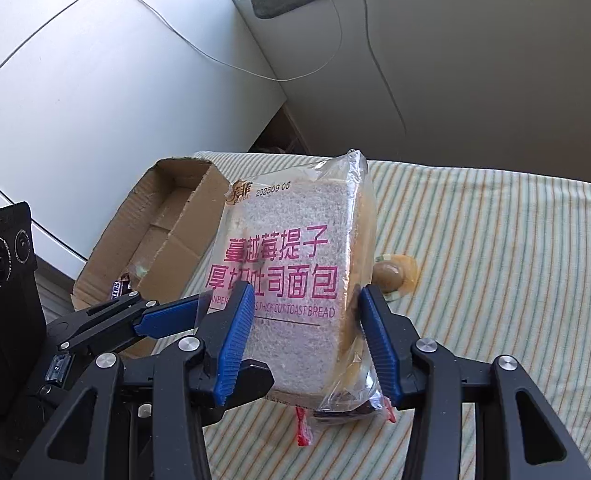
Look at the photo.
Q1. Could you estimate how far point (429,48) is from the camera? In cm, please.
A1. 40.1 centimetres.

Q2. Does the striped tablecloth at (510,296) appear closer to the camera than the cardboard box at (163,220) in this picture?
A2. Yep.

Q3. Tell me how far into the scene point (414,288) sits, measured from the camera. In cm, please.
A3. 21.1 centimetres.

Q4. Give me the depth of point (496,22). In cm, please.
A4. 28.5 centimetres.

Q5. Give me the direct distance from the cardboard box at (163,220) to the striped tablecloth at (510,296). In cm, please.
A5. 43.6 centimetres.

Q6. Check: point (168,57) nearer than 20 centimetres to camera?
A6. Nope.

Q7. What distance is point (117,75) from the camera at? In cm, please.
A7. 35.7 centimetres.

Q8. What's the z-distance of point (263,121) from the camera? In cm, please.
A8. 67.6 centimetres.

